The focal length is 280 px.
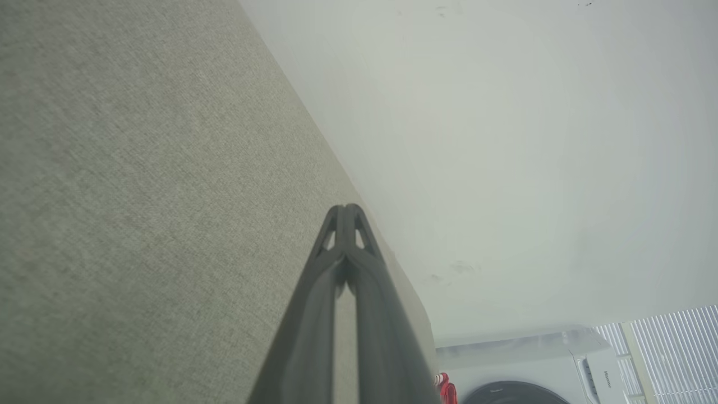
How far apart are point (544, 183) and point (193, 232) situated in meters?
0.768

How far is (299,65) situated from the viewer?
1.940 ft

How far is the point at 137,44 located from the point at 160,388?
0.665 feet

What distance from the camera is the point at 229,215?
0.642 feet

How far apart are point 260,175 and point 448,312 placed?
1011 mm

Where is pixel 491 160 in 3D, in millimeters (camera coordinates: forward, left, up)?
(663, -321, 79)

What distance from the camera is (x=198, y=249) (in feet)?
0.553

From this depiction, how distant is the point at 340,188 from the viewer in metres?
0.380

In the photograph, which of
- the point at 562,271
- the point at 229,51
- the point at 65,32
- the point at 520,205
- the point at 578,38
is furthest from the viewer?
the point at 562,271

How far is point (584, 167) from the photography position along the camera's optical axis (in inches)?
25.37

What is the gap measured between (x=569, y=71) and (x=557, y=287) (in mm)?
701

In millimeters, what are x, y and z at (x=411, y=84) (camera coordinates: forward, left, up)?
(585, -112, 233)

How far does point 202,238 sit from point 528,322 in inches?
47.29

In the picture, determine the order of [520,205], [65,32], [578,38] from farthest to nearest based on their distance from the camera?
[520,205]
[578,38]
[65,32]

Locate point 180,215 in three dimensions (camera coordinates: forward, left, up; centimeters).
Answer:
(16.5, 10.8, -1.3)

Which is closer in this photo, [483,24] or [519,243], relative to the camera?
[483,24]

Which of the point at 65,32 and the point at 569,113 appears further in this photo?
the point at 569,113

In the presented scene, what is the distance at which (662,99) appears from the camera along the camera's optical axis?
53.4 centimetres

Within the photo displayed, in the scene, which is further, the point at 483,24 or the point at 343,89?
the point at 343,89

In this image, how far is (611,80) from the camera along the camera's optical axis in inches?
20.90

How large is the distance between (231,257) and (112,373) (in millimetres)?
84

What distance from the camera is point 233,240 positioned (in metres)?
0.192

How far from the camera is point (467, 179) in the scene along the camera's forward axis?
698 millimetres
